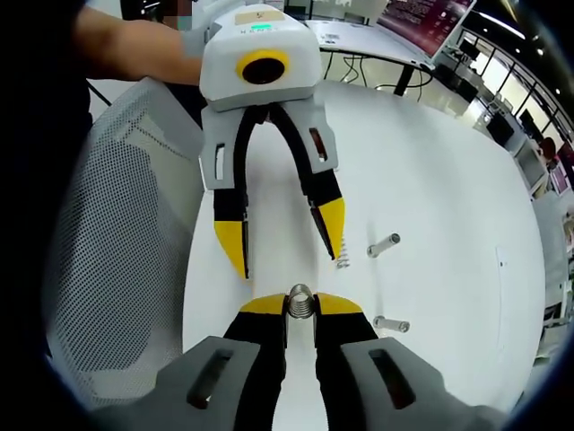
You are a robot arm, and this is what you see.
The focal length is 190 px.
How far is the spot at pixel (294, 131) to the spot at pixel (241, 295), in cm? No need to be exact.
18 centimeters
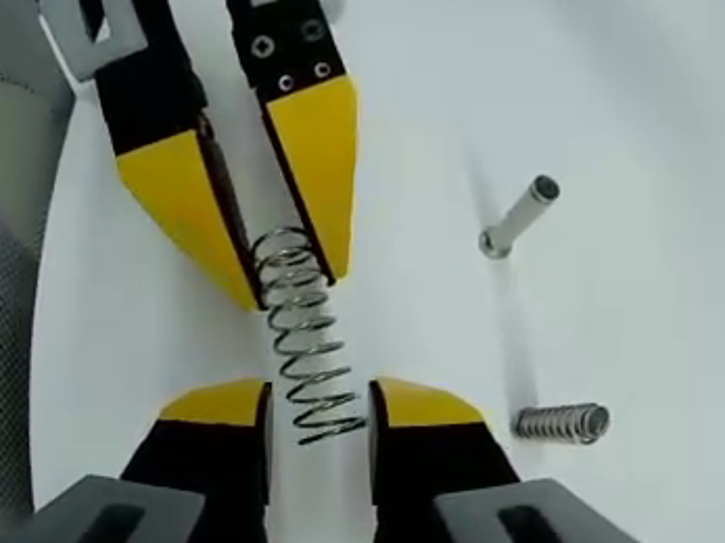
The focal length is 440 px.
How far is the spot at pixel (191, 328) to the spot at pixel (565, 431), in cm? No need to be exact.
16 centimeters
